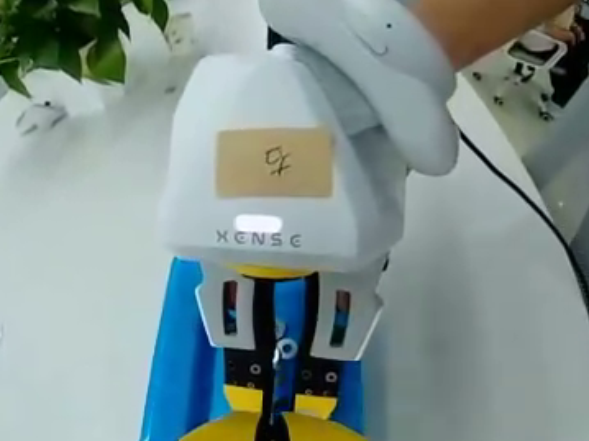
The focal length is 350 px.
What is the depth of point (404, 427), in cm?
20.0
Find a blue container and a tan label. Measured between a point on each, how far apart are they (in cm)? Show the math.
Blue container: at (184, 399), depth: about 21.7 cm
Tan label: at (279, 161), depth: about 7.2 cm
Offset across the image: about 13.1 cm
Depth offset = 21.7 - 7.2 = 14.5 cm
Total distance = sqrt(offset across the image^2 + depth offset^2) = sqrt(13.1^2 + 14.5^2) = 19.5 cm
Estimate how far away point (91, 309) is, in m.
0.28
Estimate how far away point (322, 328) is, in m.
0.15
